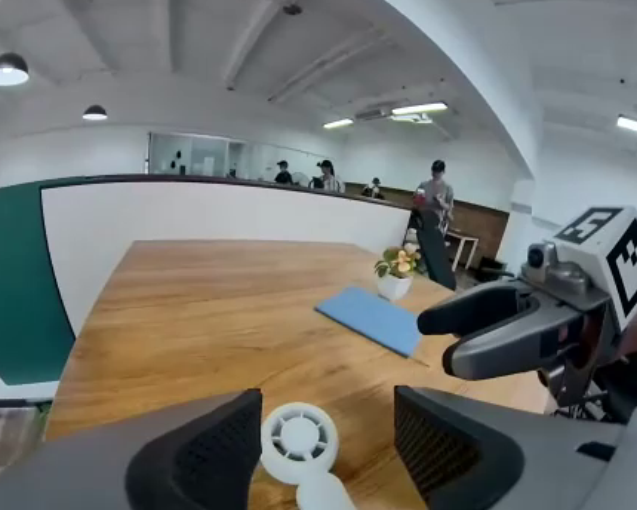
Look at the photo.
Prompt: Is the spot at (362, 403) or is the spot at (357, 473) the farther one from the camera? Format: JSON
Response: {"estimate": "spot at (362, 403)"}

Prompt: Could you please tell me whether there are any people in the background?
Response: Yes, there are.

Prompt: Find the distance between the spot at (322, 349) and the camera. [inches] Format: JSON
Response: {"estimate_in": 13.6}

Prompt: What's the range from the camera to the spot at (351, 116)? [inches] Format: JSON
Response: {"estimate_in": 203.1}

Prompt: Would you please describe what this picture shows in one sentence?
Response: A wide-angle view from a gripper shows a wooden table with a white round slotted object, a flat blue item and a small potted plant on it, with another gripper to the right and several people in the background.

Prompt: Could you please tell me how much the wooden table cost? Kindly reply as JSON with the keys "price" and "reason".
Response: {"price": null, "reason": "The price of the table can't be determined from the photo."}

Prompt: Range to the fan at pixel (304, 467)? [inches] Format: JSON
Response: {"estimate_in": 5.3}

